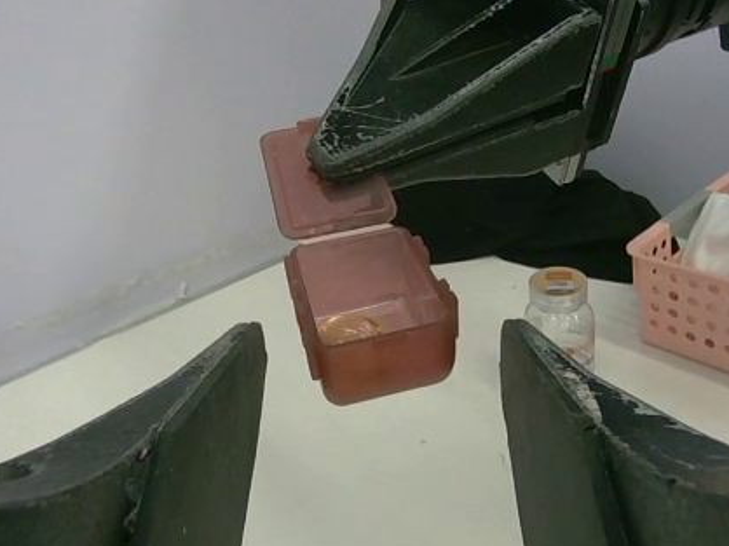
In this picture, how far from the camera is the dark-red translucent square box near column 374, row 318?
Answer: The camera is 13 cm from the dark-red translucent square box near column 374, row 318.
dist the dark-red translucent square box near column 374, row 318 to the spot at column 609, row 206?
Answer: My estimate is 62 cm.
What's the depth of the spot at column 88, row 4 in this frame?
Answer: The camera is 61 cm from the spot at column 88, row 4.
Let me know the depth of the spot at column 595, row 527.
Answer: Somewhere near 8 cm.
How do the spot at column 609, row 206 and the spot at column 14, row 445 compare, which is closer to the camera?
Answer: the spot at column 14, row 445
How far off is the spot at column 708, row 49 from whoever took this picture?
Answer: The spot at column 708, row 49 sits about 65 cm away.
